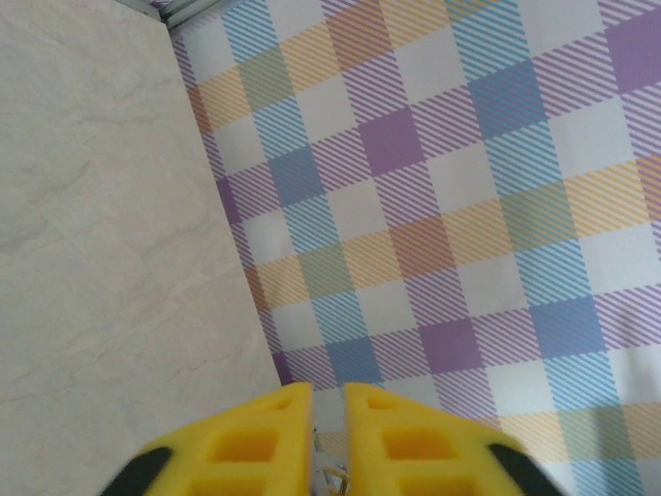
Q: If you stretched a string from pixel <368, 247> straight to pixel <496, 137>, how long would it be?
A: about 26.1 cm
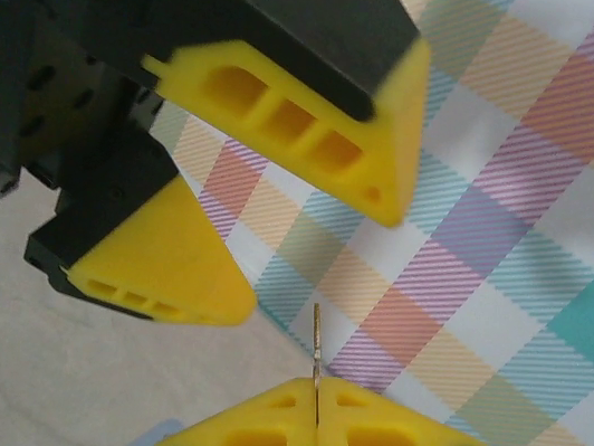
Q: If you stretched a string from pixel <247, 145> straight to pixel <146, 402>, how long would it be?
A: about 46.2 cm
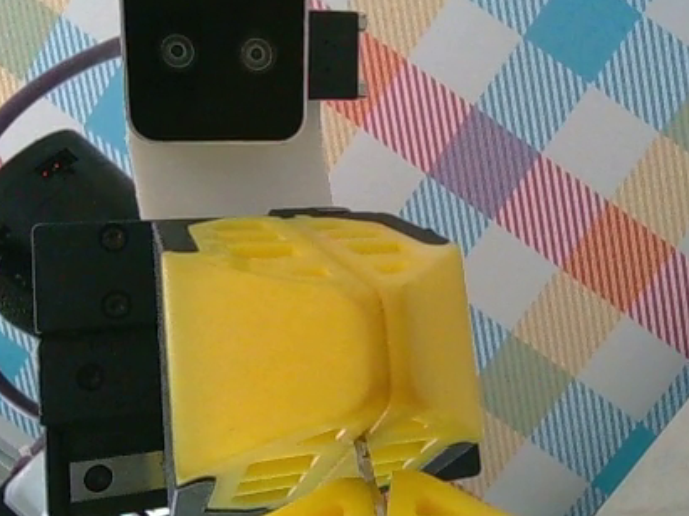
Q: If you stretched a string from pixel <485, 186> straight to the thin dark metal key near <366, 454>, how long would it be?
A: about 63.6 cm
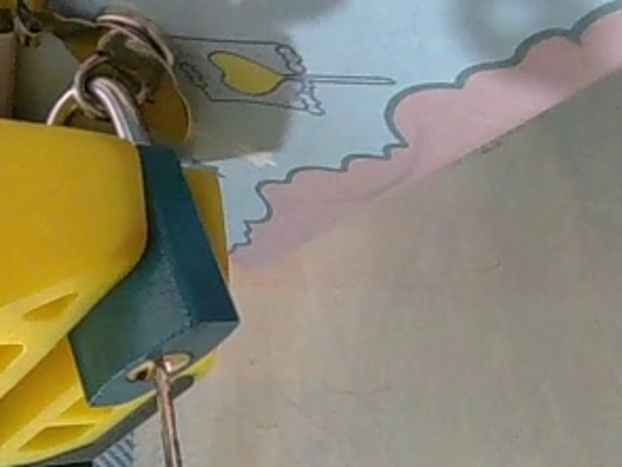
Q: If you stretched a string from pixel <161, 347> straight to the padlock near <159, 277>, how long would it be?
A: about 0.8 cm
